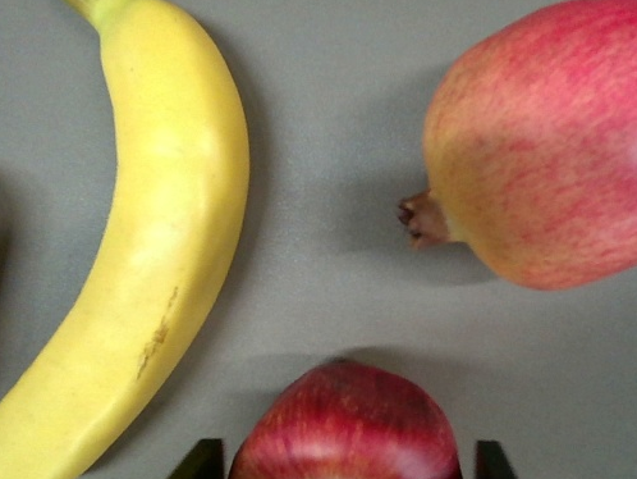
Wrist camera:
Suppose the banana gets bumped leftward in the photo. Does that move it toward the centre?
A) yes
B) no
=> B)
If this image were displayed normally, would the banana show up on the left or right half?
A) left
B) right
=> A)
